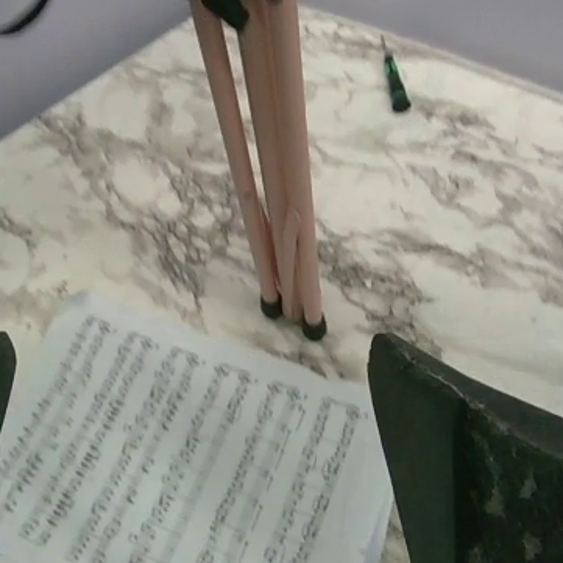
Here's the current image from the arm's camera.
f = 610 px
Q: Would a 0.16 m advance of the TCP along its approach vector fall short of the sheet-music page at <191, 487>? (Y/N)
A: N
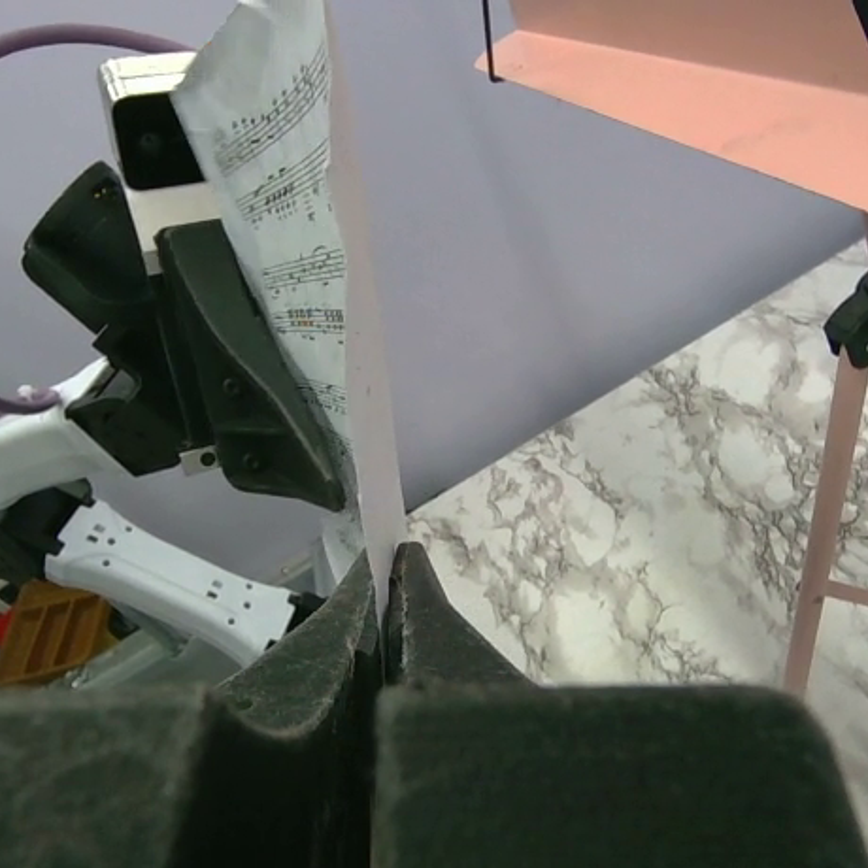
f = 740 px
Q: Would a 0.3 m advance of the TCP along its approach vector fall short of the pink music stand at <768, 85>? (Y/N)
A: N
